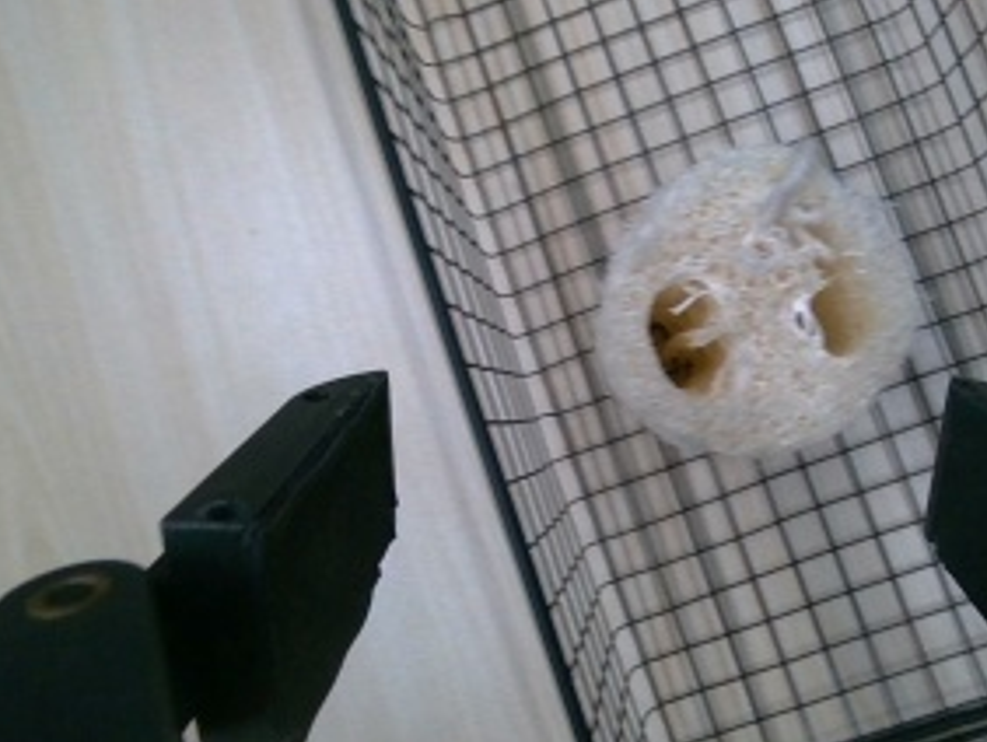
**Question:** To find the loofah in a copy of this photo flipped top-to-bottom, should you look on the left or right?
**Answer:** right

**Question:** The loofah sits toward which compass direction, west or east, if this photo was taken with the camera level and looking south?
**Answer:** west

